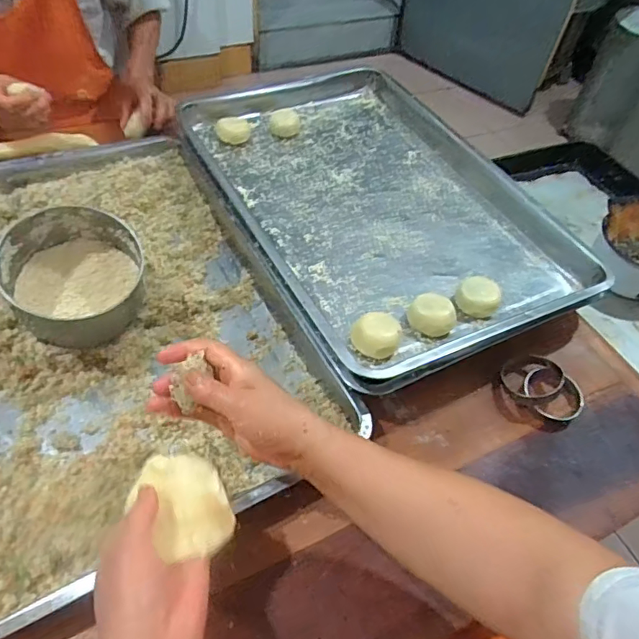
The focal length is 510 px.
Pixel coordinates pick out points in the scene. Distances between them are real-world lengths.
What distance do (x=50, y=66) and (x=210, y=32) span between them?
1.390 m

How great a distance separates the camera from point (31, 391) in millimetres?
550

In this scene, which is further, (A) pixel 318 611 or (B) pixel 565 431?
(B) pixel 565 431

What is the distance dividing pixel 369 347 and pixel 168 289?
0.249 metres

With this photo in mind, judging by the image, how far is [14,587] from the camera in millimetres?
432

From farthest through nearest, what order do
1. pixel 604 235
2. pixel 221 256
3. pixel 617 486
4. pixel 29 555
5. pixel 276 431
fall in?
pixel 604 235 → pixel 221 256 → pixel 617 486 → pixel 29 555 → pixel 276 431

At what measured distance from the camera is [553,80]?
2.109 m

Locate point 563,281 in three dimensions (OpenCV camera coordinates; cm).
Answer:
(31.8, -4.9, 66.9)

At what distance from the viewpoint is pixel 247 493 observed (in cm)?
46.6

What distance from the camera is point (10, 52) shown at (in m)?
0.785

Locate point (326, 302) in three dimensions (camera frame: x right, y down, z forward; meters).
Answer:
(0.008, -0.020, 0.611)

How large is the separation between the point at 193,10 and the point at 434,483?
208.2 cm

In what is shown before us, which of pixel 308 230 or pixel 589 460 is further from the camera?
pixel 308 230

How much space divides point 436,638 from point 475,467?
17.7 centimetres

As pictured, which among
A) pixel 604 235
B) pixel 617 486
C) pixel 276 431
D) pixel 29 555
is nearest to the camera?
pixel 276 431

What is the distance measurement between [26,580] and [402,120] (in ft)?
2.701

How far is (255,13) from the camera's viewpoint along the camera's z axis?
83.47 inches

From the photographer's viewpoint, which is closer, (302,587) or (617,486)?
(302,587)

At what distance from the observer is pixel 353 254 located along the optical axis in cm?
67.9

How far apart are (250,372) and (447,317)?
0.850 feet

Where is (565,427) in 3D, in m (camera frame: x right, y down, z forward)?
(0.273, 0.120, 0.568)

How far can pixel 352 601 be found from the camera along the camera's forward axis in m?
0.452

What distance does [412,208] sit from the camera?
29.42 inches
